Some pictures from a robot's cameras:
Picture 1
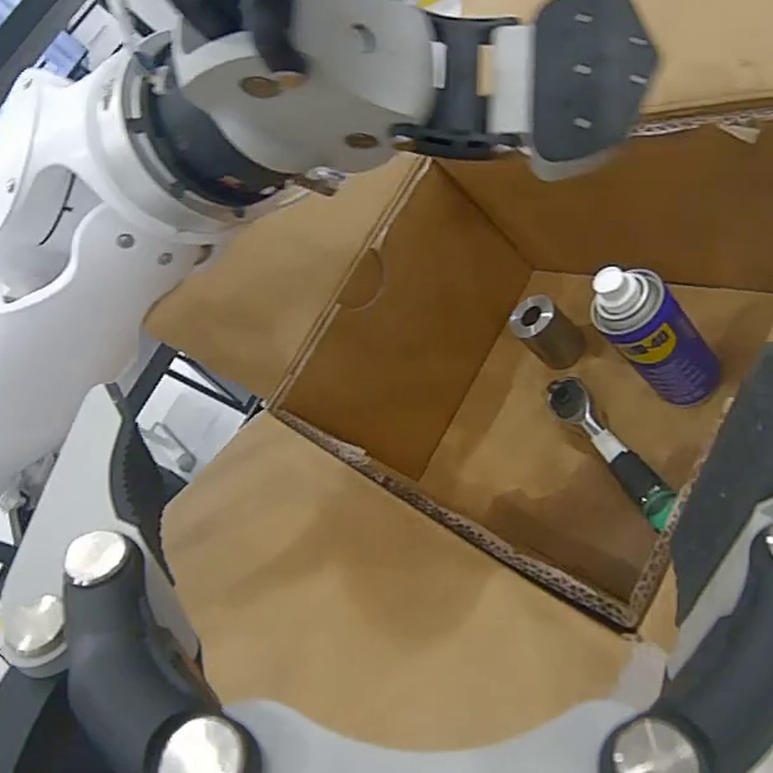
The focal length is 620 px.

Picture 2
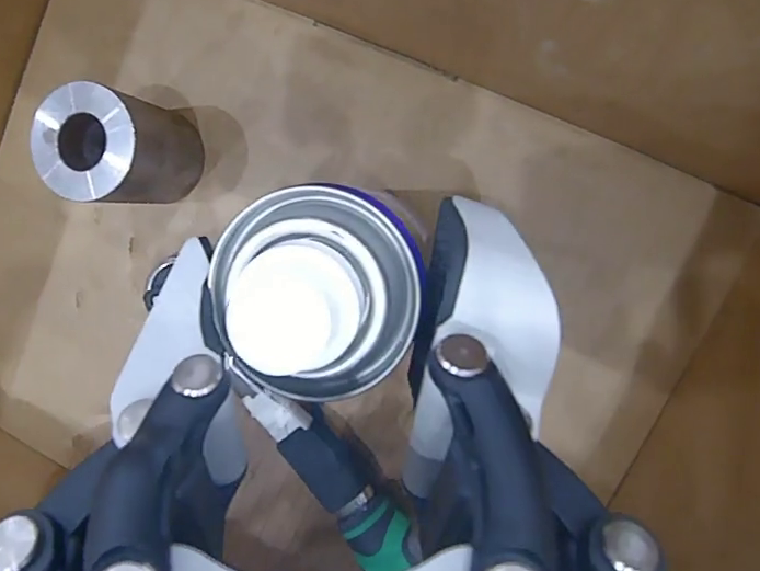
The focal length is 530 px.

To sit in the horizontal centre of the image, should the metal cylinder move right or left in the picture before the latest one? left
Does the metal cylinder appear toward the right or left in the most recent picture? left
